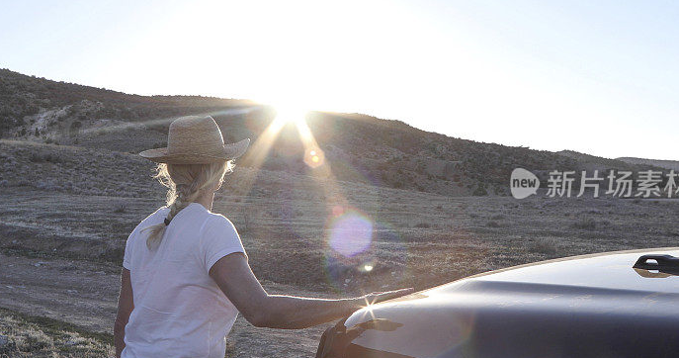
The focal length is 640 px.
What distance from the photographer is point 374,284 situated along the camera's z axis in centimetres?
1181

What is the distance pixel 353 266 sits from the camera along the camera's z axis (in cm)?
1269

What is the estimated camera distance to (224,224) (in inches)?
86.3

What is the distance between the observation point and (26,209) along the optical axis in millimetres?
21482

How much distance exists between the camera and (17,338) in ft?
22.4

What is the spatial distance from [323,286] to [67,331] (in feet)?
17.2

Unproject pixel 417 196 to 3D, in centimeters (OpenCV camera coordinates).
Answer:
(476, 106, 3901)

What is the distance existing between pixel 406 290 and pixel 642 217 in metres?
28.2

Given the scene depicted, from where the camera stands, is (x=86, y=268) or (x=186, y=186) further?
(x=86, y=268)

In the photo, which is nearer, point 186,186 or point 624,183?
point 186,186

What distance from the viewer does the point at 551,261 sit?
98.5 inches

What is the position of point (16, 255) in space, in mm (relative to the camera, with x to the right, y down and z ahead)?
(-7403, 1755, 14552)

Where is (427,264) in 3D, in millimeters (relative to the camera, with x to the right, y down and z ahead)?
(1745, 1697, 12677)

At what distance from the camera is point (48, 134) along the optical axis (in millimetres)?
51076

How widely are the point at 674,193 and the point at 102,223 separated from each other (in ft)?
138

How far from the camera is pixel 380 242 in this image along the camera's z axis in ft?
51.9

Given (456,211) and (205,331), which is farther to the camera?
(456,211)

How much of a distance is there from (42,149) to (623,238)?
3041 centimetres

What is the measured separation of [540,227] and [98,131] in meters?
41.5

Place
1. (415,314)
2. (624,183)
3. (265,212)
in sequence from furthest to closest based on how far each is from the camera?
1. (624,183)
2. (265,212)
3. (415,314)

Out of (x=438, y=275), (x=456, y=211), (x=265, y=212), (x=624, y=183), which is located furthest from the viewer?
(x=624, y=183)

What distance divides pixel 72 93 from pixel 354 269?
67.3 m

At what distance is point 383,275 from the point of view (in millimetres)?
12161
